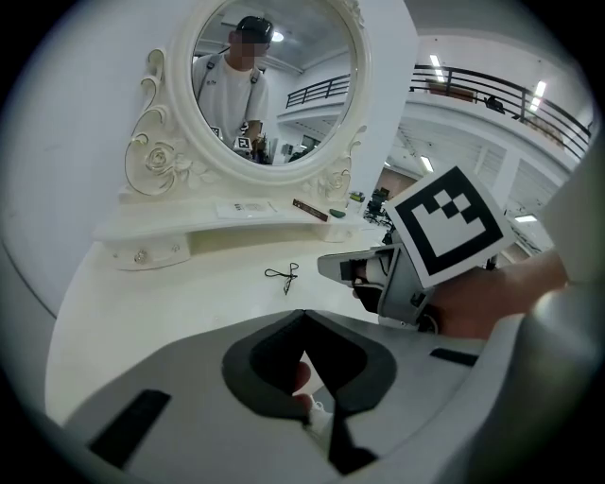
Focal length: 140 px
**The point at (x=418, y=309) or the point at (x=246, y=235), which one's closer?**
The point at (x=418, y=309)

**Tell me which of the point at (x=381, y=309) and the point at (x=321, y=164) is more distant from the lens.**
The point at (x=321, y=164)

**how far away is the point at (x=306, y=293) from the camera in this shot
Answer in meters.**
0.28 meters

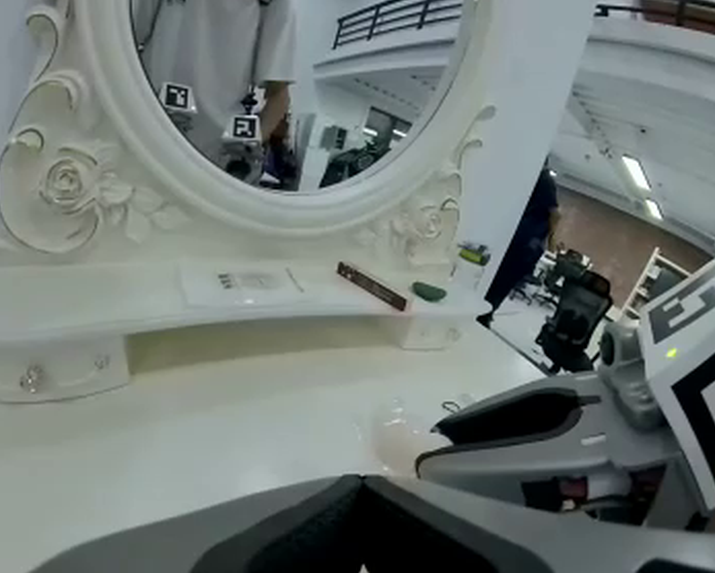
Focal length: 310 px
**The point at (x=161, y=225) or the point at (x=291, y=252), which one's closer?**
The point at (x=161, y=225)

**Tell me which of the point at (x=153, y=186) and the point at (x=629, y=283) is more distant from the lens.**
The point at (x=629, y=283)

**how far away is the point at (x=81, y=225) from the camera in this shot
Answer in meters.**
0.27 meters

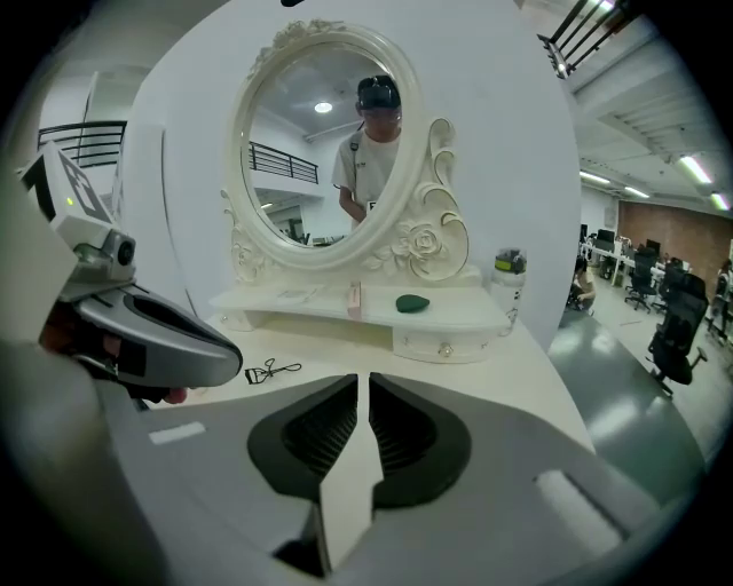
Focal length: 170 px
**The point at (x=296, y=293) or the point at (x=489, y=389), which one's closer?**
The point at (x=489, y=389)

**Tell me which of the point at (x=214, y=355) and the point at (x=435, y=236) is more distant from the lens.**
The point at (x=435, y=236)

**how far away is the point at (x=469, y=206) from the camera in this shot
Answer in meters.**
0.27 meters

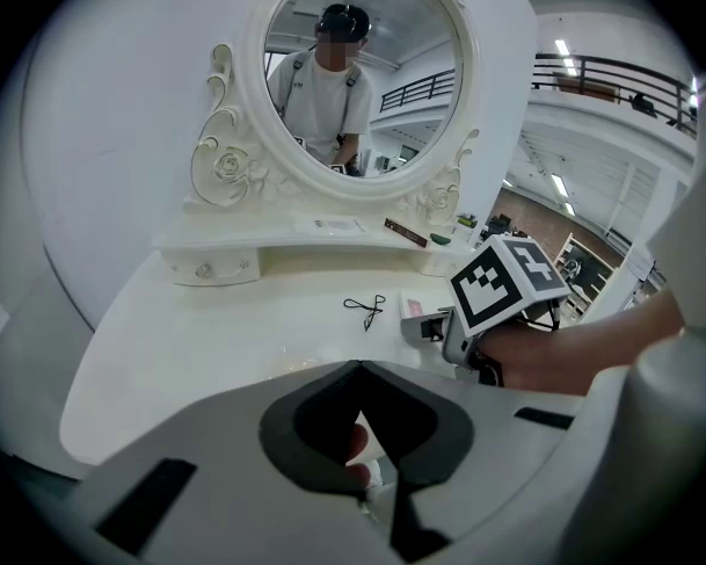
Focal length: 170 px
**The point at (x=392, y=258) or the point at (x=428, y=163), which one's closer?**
The point at (x=428, y=163)

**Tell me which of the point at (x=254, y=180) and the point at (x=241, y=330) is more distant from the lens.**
The point at (x=254, y=180)

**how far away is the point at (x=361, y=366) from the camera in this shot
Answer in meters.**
0.10 meters

